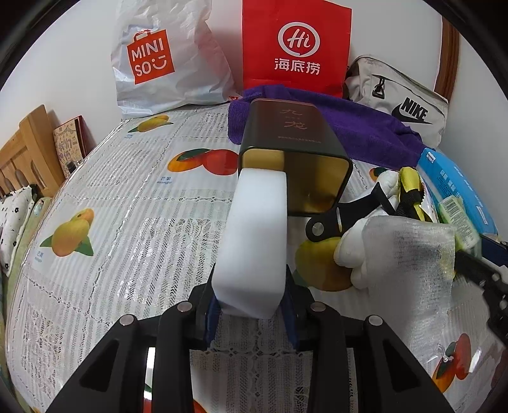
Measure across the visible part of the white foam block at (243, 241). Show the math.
Actual span ≈ 3.0 cm
Edges: (220, 239), (286, 247)
Span in pixels = √((286 − 220)² + (247 − 239)²) = 66 px
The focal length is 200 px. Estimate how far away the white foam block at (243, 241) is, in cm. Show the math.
Distance from the camera = focal length × actual span / span in pixels = 200 × 3.0 / 66 = 9.1 cm
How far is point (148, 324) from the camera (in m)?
0.069
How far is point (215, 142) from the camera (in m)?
0.238
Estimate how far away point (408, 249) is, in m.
0.085
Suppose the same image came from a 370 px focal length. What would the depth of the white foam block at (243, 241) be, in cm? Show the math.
Distance from the camera = focal length × actual span / span in pixels = 370 × 3.0 / 66 = 16.8 cm
